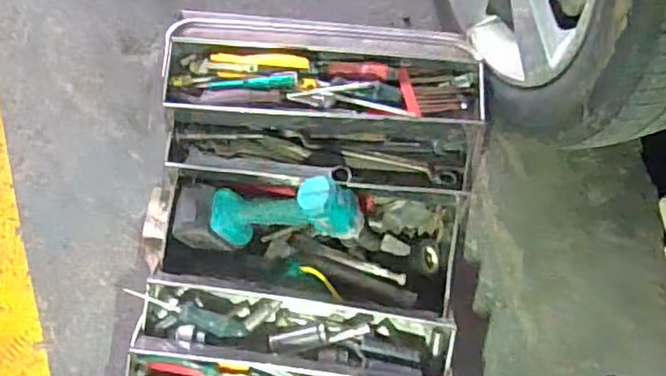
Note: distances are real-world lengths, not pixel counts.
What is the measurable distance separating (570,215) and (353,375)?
0.43 m

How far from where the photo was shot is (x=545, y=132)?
0.80 m

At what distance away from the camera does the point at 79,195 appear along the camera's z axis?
98.6 cm

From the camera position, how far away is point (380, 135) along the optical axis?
89.5 centimetres

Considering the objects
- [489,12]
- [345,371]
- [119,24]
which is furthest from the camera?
[119,24]

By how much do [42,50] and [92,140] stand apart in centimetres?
17.9

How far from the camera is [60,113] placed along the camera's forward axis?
1.00 metres

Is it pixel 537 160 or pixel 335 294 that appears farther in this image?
pixel 537 160

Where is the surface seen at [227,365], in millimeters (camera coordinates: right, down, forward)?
(-140, 236, 807)

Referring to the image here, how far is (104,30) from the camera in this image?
1034mm

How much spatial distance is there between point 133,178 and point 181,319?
0.917ft

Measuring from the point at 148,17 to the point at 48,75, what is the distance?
19.3cm

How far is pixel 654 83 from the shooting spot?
24.77 inches

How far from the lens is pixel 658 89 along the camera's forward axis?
0.64 m

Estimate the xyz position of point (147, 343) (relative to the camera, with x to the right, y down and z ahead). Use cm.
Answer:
(-25.2, 21.2, 81.8)

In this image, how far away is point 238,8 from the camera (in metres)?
1.05

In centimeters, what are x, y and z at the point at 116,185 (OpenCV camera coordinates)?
(-35.2, -0.3, 98.8)

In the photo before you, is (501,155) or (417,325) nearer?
(417,325)

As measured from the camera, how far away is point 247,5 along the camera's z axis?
1.05 metres

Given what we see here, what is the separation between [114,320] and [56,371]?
12.3 cm

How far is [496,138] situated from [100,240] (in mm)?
649

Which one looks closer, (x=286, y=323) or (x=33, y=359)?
(x=286, y=323)

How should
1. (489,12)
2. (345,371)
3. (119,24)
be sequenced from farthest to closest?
(119,24), (489,12), (345,371)
